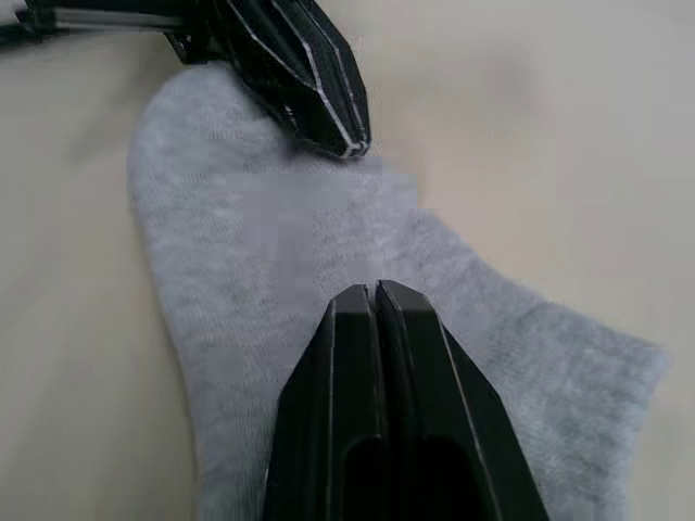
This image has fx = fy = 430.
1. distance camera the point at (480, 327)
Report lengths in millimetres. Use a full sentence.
Along the camera's viewing axis, the point at (480, 327) is 94 millimeters out.
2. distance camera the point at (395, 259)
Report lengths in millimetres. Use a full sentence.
Along the camera's viewing axis, the point at (395, 259) is 108 millimeters out.
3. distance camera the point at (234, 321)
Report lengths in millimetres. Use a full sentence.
Along the camera's viewing axis, the point at (234, 321) is 94 millimeters out.
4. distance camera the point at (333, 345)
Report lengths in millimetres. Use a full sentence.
Along the camera's viewing axis, the point at (333, 345) is 70 millimeters out.
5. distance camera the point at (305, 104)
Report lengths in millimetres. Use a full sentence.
Along the camera's viewing axis, the point at (305, 104) is 122 millimeters out.
